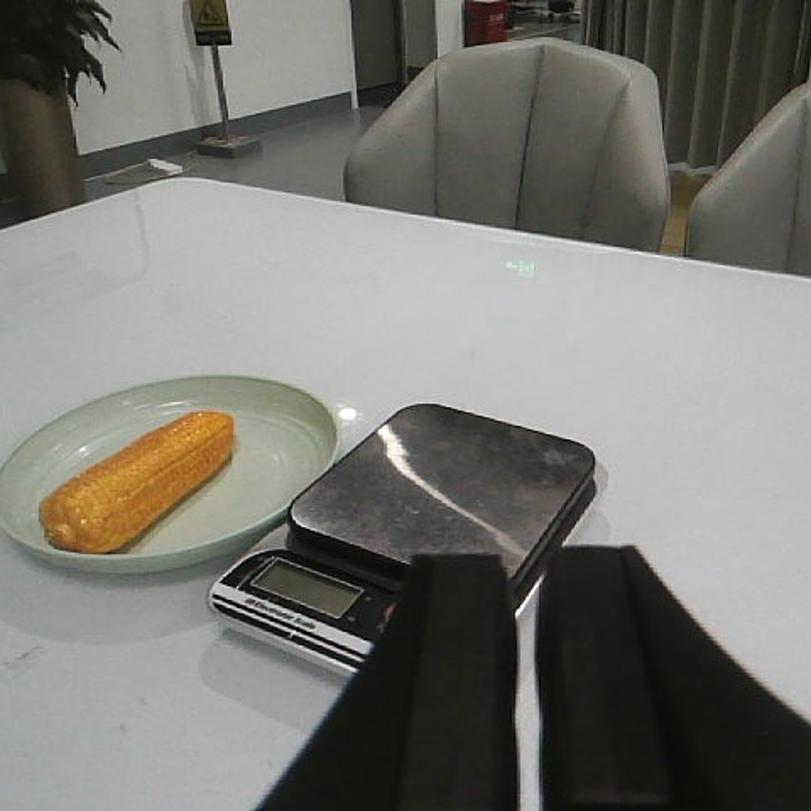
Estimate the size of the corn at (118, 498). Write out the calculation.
Real size ≈ 12.5 cm
Opposite edges: (51, 541), (234, 426)
Apparent size = √((234 - 51)² + (541 - 426)²) = 216 px
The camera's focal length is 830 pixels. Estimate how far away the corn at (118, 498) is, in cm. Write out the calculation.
Depth = focal length × real size / apparent size = 830 × 12.5 / 216 = 48.0 cm
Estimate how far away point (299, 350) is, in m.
0.70
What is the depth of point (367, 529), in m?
0.43
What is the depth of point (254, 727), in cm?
37.0
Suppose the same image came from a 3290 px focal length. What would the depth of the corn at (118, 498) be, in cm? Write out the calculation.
Depth = focal length × real size / apparent size = 3290 × 12.5 / 216 = 190.4 cm
